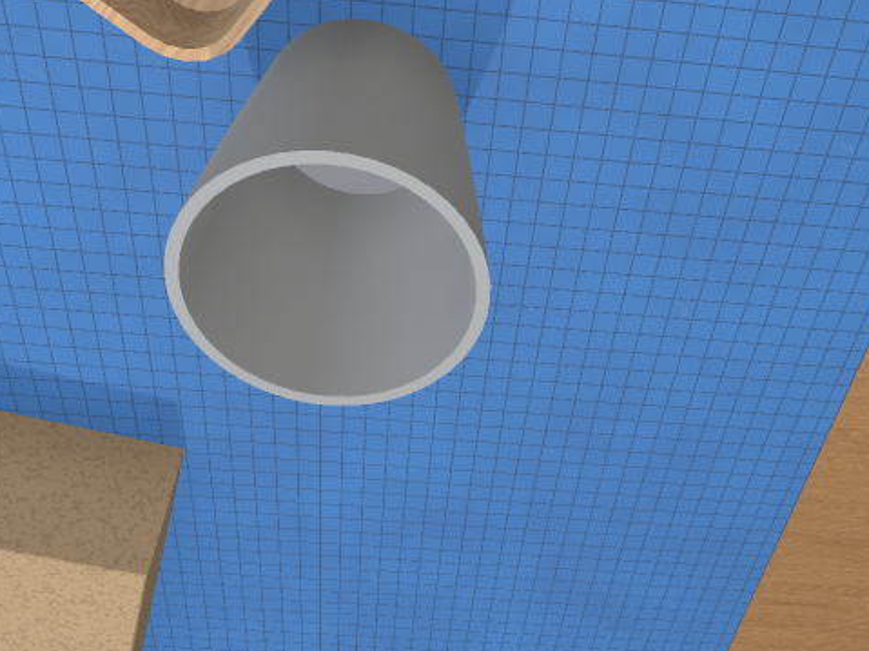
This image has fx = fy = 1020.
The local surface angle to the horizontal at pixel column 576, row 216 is 0 degrees.
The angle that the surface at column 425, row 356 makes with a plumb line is 4 degrees.
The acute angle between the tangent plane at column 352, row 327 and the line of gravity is 6 degrees.
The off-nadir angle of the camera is 40 degrees.
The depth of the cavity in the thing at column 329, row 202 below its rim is 9.7 centimeters.
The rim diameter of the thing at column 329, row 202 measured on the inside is 8.3 centimeters.
